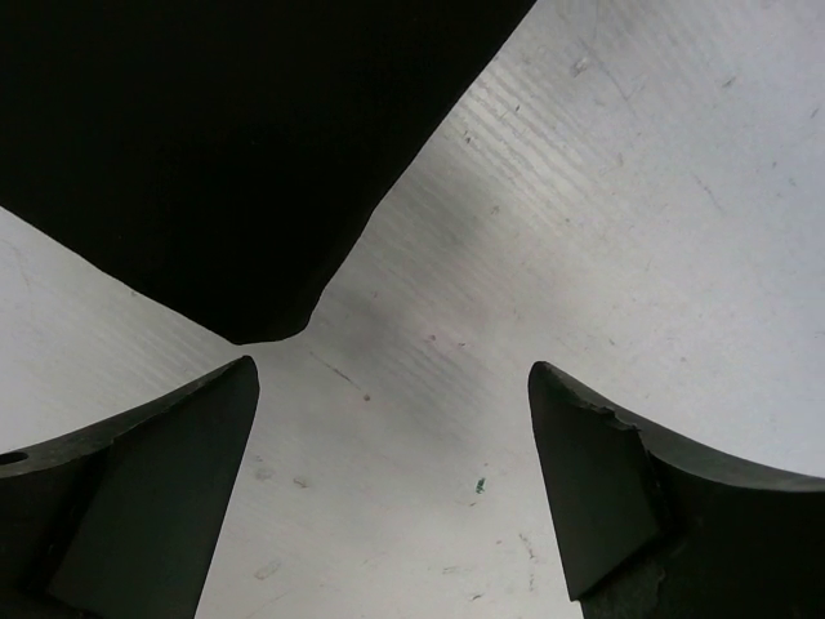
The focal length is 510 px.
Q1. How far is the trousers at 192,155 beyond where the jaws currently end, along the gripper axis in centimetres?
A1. Approximately 5.5 cm.

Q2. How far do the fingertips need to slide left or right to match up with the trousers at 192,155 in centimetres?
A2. Left 6.2 cm.

